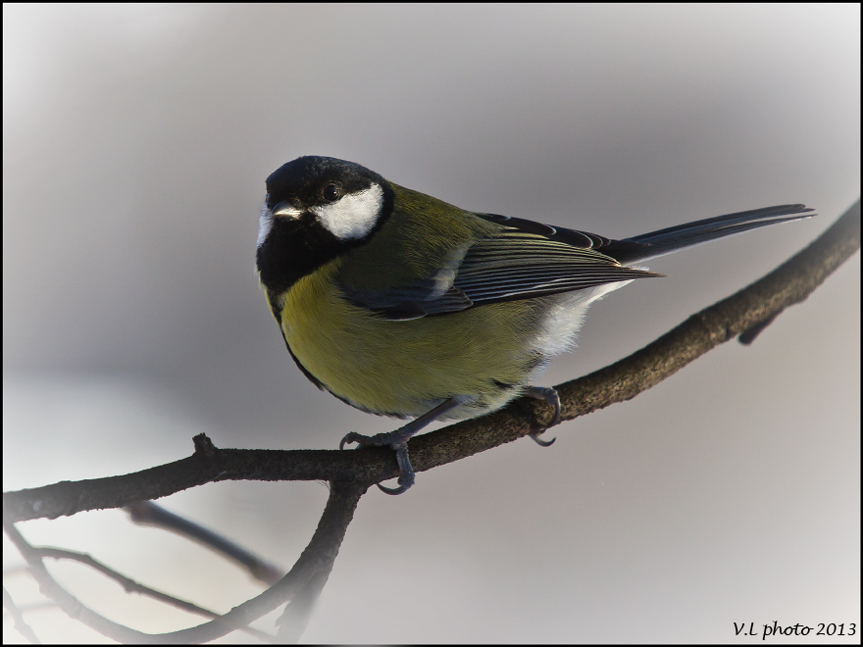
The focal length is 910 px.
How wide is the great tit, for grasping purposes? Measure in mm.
59
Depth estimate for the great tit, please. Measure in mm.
188
